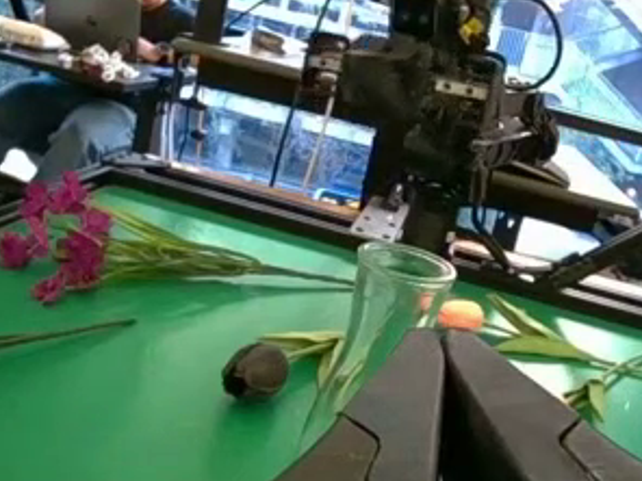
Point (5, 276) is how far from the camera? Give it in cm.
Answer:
54.9 cm
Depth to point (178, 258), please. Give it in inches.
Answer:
24.5 in
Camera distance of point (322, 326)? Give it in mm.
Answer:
590 mm
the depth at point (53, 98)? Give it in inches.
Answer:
105.1 in
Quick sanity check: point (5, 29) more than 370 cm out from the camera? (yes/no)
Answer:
no
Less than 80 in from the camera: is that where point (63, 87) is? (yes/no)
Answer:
no
